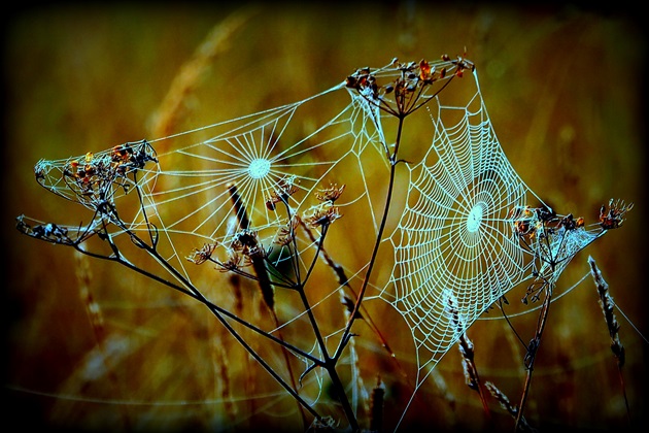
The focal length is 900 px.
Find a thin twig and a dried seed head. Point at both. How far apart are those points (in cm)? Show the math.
Thin twig: pixel (611, 326), depth ≈ 58.0 cm
Dried seed head: pixel (321, 215), depth ≈ 55.2 cm
Gap in the image plane ≈ 19.9 cm
Depth gap = 58.0 - 55.2 = 2.8 cm
Total distance = sqrt(gap in the image plane^2 + depth gap^2) = sqrt(19.9^2 + 2.8^2) = 20.1 cm
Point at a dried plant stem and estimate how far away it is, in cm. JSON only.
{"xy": [201, 299], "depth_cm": 52.5}
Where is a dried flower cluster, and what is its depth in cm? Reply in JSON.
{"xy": [406, 84], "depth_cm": 55.8}
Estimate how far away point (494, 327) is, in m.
0.849
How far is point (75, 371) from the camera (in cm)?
83.7
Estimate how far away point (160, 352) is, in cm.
84.8
